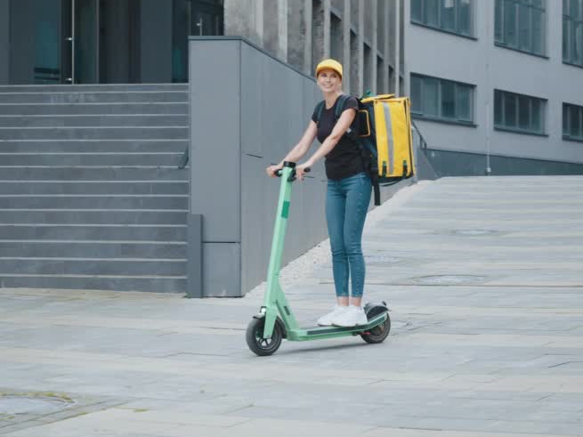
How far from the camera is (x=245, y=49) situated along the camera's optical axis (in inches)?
546

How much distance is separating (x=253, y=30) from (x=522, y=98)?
33.5 meters

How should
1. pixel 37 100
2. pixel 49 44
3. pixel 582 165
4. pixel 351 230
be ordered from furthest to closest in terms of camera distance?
1. pixel 582 165
2. pixel 49 44
3. pixel 37 100
4. pixel 351 230

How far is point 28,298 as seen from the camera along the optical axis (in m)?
13.6

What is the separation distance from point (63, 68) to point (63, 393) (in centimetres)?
2132

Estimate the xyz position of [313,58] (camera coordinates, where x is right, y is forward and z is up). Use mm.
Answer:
(314, 19925, 2268)

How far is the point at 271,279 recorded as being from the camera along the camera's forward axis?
30.3 feet

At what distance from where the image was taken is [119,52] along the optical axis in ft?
99.4

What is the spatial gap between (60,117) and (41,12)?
34.0 ft

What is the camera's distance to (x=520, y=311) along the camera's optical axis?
486 inches

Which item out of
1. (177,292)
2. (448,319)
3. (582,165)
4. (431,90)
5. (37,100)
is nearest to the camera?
(448,319)

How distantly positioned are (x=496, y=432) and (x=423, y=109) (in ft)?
115

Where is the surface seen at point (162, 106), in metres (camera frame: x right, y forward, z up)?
(-1.68, 18.21, 1.46)

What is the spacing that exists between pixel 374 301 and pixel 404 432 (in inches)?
265

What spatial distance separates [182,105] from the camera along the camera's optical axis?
59.7ft

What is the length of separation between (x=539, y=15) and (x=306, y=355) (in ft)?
134

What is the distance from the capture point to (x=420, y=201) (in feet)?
82.3

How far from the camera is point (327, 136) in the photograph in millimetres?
9937

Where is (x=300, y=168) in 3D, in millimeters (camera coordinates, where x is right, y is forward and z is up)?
(59, 9411, 333)

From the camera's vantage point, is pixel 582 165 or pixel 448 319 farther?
pixel 582 165

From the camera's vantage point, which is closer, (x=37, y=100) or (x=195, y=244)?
(x=195, y=244)

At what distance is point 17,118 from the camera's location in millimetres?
18148

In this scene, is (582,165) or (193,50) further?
(582,165)
